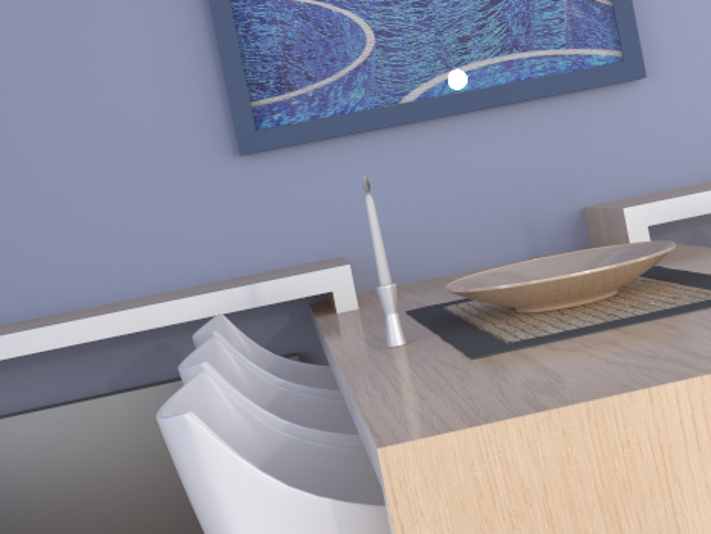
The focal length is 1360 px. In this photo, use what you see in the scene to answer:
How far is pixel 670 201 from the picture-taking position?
3690 millimetres

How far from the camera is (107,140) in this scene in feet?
13.2

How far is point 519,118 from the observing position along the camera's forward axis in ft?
13.5

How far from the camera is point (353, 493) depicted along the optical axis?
2374 mm

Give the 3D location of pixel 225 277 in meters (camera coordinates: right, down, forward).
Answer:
(-0.38, 0.03, 4.07)

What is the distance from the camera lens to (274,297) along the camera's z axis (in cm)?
363

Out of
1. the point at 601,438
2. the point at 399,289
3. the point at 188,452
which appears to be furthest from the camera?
the point at 399,289

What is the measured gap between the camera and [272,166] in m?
4.07

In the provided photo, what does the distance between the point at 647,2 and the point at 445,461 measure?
270 centimetres

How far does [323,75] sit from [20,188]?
94 centimetres

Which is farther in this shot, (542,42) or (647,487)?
(542,42)

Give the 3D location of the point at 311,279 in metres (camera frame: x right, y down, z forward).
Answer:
(-0.12, 0.03, 3.63)

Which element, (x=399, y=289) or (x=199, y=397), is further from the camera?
(x=399, y=289)

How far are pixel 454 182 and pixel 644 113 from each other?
2.08 feet

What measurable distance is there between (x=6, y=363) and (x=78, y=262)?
0.36 m

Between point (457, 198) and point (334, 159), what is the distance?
0.39 metres

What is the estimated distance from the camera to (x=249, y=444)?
2.35m

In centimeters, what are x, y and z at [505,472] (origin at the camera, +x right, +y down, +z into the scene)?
(20, 27, 178)

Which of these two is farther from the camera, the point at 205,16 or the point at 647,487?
the point at 205,16

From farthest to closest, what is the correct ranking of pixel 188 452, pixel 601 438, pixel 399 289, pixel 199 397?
pixel 399 289
pixel 199 397
pixel 188 452
pixel 601 438

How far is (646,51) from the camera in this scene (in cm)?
413

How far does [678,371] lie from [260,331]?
7.70 feet

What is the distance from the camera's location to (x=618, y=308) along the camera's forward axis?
2.60m
